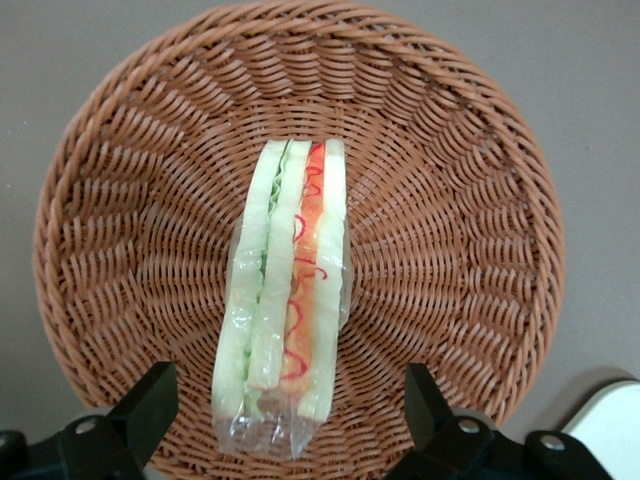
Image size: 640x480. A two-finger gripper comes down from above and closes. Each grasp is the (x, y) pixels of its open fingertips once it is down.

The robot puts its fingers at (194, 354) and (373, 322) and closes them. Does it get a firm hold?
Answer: Yes

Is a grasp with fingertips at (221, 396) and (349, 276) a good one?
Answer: No

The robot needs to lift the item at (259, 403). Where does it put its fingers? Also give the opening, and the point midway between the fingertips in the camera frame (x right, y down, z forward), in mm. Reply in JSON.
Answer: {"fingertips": [[209, 312], [356, 316]], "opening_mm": 65, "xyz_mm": [-18, 31, 172]}

